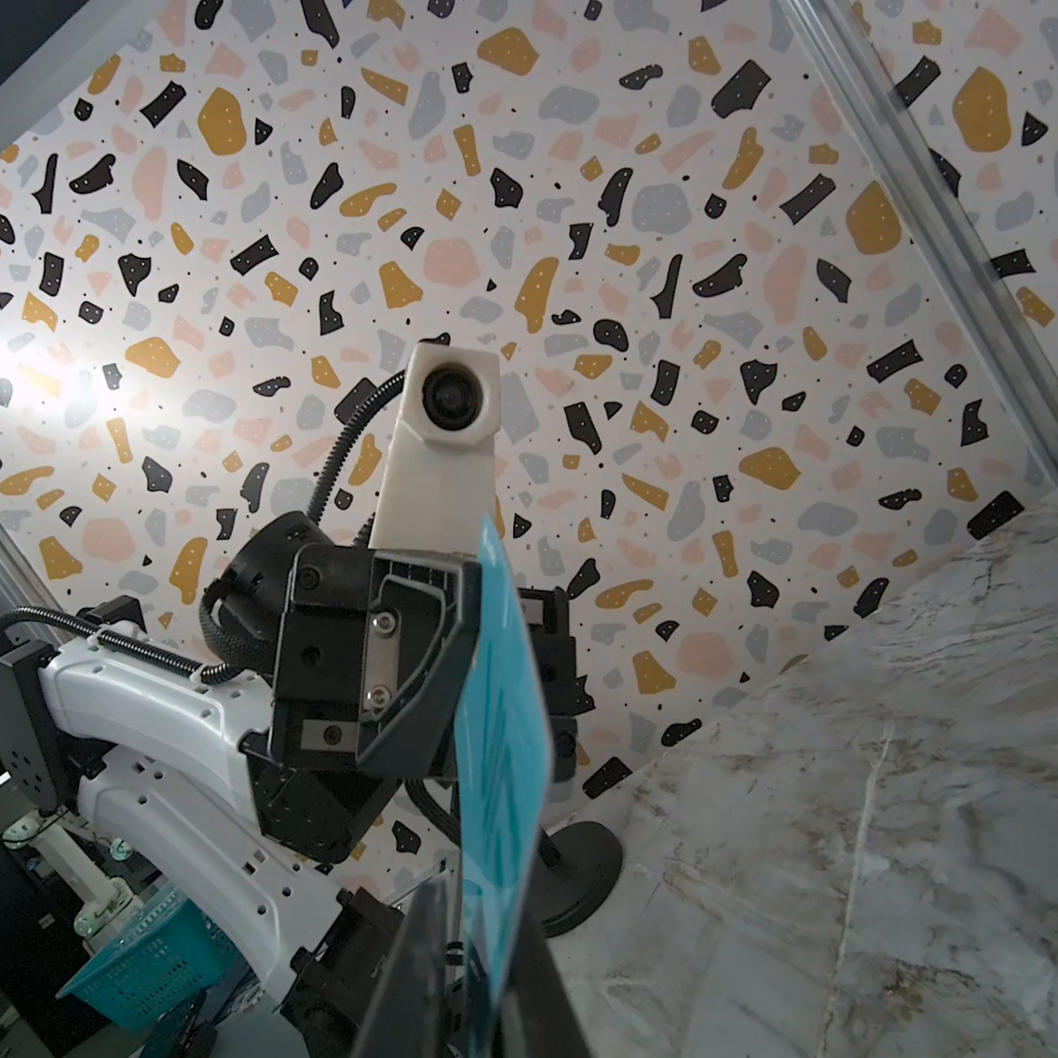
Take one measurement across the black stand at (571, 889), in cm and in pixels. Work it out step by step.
True span ≈ 9.9 cm
Endpoints: (562, 934), (586, 822)
Apparent span = √((586 - 562)² + (934 - 822)²) = 115 px
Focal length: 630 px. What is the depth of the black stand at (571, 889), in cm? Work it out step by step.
Distance from the camera = focal length · true span / apparent span = 630 · 9.9 / 115 = 54.2 cm
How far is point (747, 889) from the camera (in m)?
0.438
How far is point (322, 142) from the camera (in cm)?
68.9
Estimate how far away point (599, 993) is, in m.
0.445
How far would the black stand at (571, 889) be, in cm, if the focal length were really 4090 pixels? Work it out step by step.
Distance from the camera = focal length · true span / apparent span = 4090 · 9.9 / 115 = 352.1 cm
